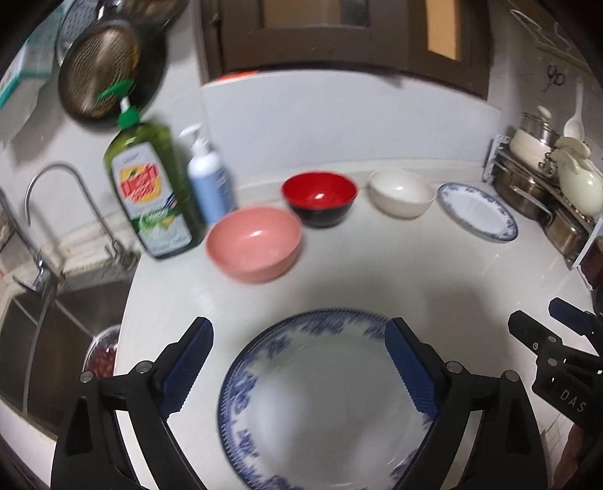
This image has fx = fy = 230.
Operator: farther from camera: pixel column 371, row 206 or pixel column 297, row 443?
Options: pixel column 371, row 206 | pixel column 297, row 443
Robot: pixel column 371, row 206
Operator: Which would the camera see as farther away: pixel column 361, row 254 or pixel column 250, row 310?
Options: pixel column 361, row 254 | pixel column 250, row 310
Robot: pixel column 361, row 254
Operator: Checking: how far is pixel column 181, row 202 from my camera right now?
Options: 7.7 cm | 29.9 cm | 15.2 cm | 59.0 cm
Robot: 29.9 cm
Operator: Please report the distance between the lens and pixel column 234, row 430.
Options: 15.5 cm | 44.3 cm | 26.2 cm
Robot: 15.5 cm
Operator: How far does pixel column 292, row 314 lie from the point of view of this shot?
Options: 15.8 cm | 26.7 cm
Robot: 26.7 cm
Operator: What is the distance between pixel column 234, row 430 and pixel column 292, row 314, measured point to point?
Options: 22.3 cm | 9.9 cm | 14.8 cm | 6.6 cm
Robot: 14.8 cm
